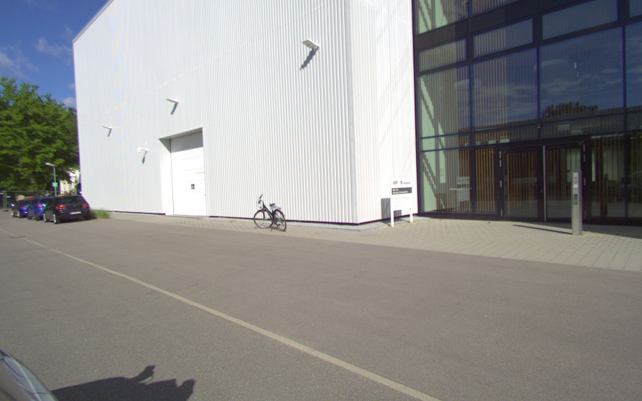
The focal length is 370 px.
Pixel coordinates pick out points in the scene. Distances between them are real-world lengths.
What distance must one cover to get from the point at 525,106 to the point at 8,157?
5538cm

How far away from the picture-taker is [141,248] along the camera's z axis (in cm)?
1062

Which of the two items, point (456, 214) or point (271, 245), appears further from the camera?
point (456, 214)

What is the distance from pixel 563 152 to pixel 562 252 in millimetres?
5484

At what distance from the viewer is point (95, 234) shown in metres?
14.9

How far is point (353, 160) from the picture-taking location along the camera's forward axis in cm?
1167

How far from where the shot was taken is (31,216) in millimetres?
24461

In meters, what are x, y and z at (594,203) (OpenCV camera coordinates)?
(7.84, 0.07, 10.67)

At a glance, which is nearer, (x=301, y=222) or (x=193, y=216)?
(x=301, y=222)

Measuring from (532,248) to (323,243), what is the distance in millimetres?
4625

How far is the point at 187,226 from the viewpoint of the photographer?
50.9ft

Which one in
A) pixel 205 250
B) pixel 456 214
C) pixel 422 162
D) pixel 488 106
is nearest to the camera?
pixel 205 250

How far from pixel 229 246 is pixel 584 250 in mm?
7871

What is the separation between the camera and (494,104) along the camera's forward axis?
1229 centimetres

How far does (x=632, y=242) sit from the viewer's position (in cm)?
766

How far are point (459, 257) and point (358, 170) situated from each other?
17.3ft

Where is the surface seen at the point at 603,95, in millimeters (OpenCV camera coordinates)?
(7872, -2853, 10305)

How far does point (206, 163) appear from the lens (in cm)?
1792

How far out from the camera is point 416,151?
14447 mm

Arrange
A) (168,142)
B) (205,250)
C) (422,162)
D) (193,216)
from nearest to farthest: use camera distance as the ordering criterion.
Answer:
(205,250)
(422,162)
(193,216)
(168,142)

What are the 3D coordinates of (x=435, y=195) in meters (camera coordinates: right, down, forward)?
(4.83, -0.23, 15.61)

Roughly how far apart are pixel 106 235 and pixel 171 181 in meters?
8.14
